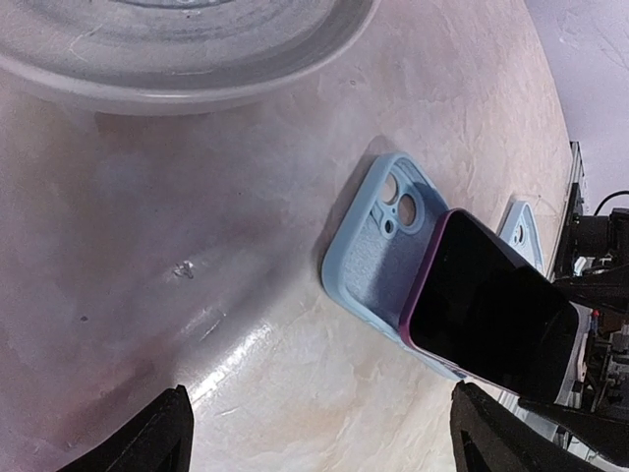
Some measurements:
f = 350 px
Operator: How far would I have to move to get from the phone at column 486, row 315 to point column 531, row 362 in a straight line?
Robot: Roughly 5.1 centimetres.
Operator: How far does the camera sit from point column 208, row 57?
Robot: Roughly 9.7 centimetres.
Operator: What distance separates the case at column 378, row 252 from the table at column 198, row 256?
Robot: Roughly 8.1 centimetres.
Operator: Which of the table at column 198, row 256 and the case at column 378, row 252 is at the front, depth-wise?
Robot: The table.
